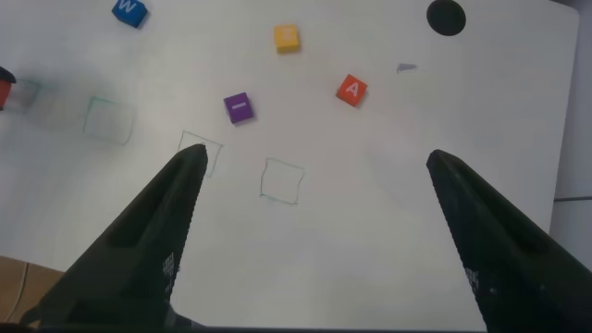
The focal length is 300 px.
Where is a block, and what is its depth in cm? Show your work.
Pixel: (287, 38)
Edge pixels: (284, 25), (288, 52)
Span in the image = sqrt((288 - 284)^2 + (52 - 25)^2) = 27 px
Actual span: about 3.5 cm
Distance from the camera = focal length * actual span / span in the image = 300 * 3.5 / 27 = 38.9 cm
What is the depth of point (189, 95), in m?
0.39
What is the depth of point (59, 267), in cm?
34.4
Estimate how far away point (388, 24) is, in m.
0.42
